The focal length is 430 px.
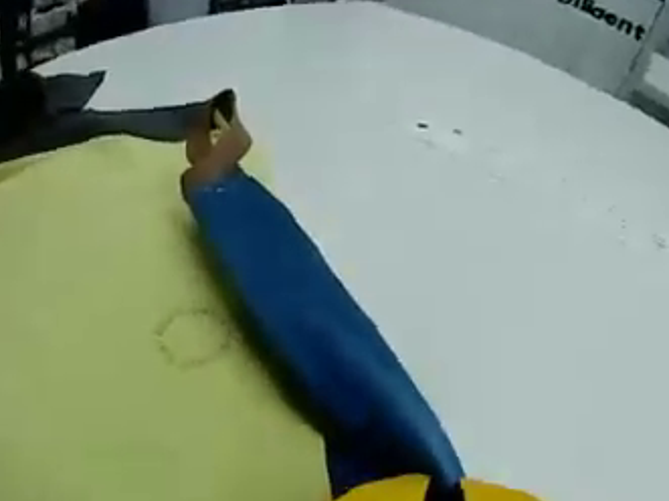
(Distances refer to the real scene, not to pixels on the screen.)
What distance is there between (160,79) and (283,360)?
34.3cm

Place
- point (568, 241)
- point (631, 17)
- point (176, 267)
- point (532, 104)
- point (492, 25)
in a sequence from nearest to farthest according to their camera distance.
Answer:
1. point (176, 267)
2. point (568, 241)
3. point (532, 104)
4. point (631, 17)
5. point (492, 25)

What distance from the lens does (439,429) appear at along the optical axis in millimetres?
123

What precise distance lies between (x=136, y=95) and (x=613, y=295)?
420 millimetres

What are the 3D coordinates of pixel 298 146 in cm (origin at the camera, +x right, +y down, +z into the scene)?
(-2.8, -7.4, 30.0)

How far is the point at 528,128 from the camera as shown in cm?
40.9

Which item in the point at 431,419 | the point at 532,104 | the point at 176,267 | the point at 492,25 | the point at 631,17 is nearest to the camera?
the point at 431,419

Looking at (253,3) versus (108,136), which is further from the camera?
(253,3)

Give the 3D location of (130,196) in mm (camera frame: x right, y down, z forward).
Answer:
(-123, -33, 233)

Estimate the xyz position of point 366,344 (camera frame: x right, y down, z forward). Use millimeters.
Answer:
(11, 34, 151)

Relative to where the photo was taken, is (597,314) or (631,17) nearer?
(597,314)

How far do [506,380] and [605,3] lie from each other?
248.7 cm

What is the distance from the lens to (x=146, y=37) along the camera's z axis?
50.6 centimetres

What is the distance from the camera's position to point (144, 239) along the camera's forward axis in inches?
8.19

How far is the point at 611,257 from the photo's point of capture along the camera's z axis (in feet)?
0.825

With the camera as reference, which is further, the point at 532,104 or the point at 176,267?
the point at 532,104

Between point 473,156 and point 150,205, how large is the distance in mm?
245

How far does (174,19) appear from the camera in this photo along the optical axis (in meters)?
1.855

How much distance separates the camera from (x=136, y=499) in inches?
4.56

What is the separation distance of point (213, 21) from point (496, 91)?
0.442 metres

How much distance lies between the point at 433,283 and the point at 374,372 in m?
0.085

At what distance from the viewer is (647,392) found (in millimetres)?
166

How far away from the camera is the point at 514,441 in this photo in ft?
0.483
